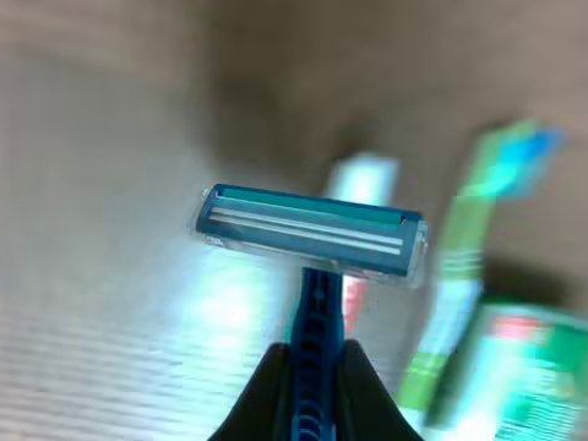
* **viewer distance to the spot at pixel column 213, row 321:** 7.7 inches
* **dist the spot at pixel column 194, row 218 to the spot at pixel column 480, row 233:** 5.5 inches
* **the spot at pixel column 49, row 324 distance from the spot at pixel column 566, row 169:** 10.3 inches
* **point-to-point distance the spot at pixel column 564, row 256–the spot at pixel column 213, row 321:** 7.1 inches
